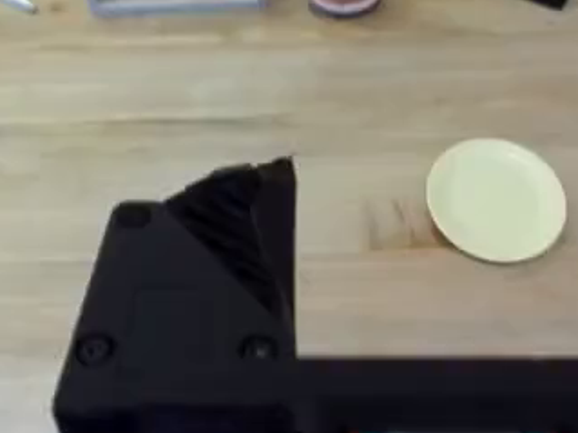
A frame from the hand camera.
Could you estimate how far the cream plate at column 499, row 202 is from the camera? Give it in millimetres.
557 mm
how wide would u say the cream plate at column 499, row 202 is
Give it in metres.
0.115 m
